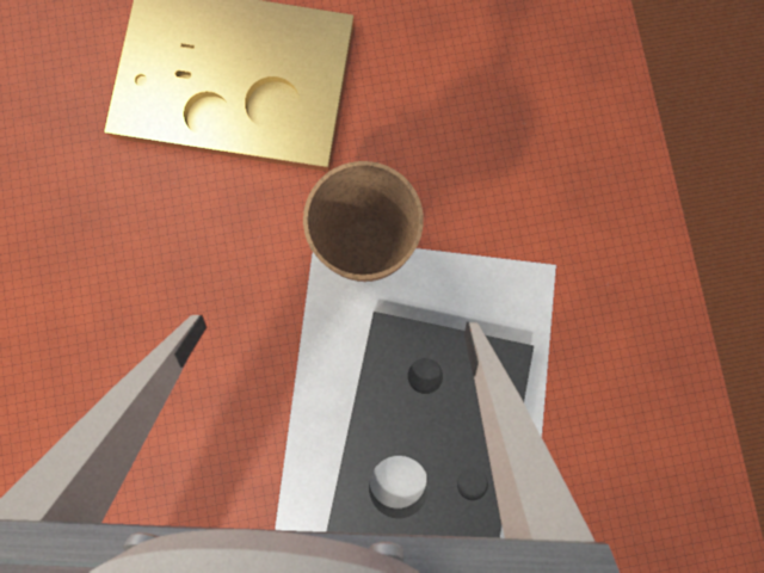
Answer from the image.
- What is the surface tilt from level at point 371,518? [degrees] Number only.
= 0
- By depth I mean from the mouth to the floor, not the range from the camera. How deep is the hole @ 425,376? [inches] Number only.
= 0.6
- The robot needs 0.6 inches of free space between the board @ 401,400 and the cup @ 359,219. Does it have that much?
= Yes.
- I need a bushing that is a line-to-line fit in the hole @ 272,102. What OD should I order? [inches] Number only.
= 2.1
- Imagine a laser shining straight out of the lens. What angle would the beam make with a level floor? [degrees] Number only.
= 86
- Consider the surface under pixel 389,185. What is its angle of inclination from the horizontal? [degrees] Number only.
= 87
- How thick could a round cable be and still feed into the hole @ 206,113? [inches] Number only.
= 1.8
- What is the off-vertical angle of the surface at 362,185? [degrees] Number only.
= 5
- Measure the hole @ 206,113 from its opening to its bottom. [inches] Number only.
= 0.4
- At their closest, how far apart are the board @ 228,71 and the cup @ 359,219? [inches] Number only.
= 2.0
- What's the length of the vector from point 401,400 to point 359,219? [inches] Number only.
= 6.9
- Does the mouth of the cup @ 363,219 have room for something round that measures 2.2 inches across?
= Yes.
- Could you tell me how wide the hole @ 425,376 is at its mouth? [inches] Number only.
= 1.3
